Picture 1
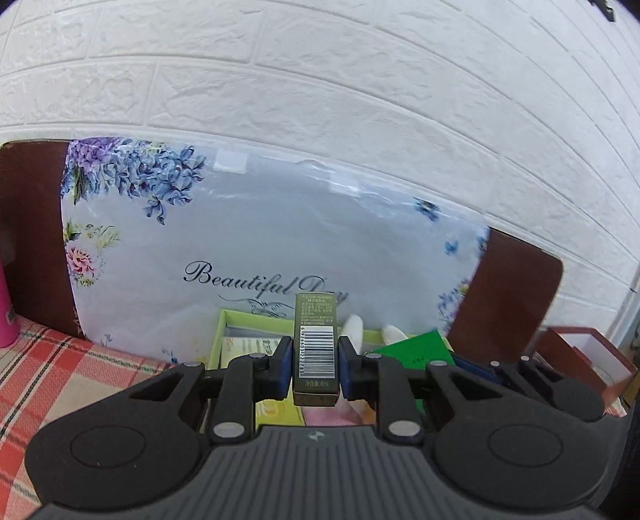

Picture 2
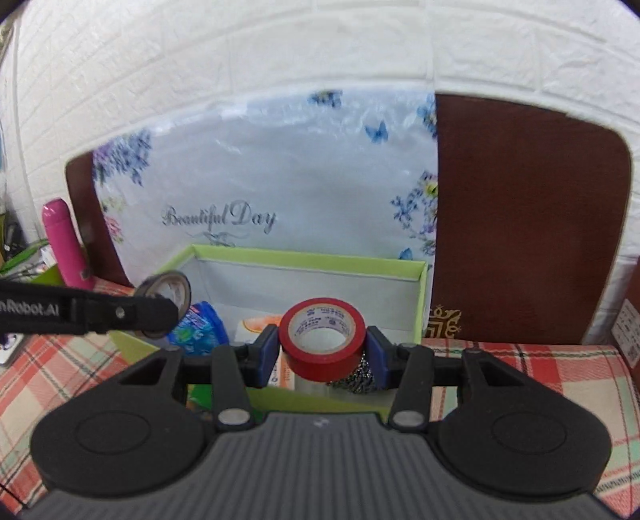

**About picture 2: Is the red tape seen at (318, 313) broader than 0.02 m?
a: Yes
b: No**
a

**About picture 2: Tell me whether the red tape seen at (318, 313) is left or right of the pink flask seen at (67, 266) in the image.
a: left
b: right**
b

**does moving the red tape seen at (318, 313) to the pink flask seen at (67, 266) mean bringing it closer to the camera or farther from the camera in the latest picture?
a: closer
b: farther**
b

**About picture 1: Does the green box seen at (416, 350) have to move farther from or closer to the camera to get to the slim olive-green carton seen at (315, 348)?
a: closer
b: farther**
a

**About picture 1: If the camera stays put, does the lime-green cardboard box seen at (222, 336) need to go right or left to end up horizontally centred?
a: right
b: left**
a

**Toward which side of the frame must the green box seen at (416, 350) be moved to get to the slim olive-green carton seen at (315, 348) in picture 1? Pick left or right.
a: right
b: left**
b

